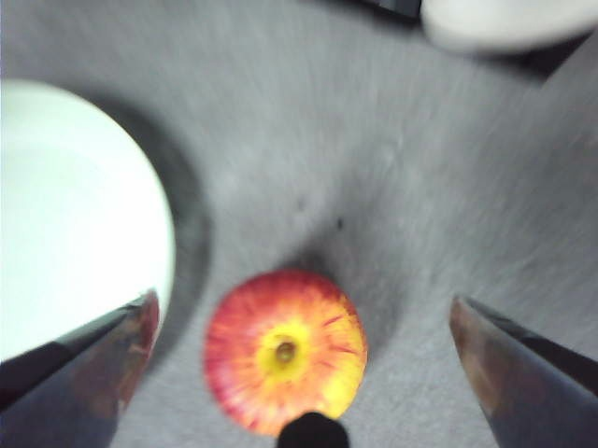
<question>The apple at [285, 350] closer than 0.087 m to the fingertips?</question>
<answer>yes</answer>
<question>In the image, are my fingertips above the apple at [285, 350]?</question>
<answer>yes</answer>
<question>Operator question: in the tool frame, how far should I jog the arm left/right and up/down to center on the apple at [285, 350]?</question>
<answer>0.008 m to the left; 0.038 m down</answer>
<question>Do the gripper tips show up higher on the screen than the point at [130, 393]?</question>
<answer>yes</answer>
